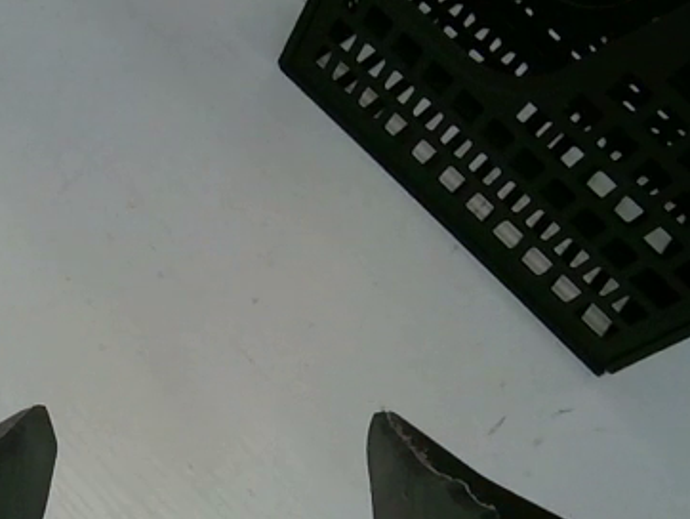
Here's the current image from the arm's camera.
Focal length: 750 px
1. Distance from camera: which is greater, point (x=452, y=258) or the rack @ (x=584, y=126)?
point (x=452, y=258)
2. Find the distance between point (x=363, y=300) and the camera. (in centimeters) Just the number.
39.2
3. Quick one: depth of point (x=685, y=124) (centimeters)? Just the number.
34.1
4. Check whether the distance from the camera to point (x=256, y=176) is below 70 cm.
Yes.
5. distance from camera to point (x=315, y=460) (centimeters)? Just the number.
33.9
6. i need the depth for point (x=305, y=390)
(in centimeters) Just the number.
35.4
